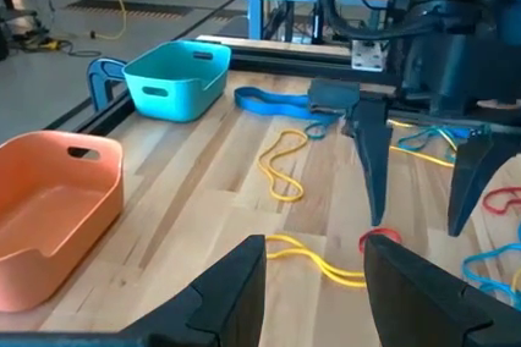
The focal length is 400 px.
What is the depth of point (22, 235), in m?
0.324
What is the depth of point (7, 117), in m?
2.336
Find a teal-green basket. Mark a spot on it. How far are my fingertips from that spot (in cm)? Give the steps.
Where the fingertips would meet: pixel (320, 254), depth ~ 11.0 cm
Teal-green basket: pixel (196, 70), depth ~ 60.0 cm
Forward = object depth - fingertip depth = 60.0 - 11.0 = 49.0 cm
Right of the fingertips ~ -14.3 cm
Down from the fingertips ~ -19.4 cm
Straight-line distance = sqrt(forward**2 + right**2 + down**2) = sqrt(49.0**2 + (-14.3)**2 + (-19.4)**2) = 54.6 cm
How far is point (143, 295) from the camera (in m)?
0.286
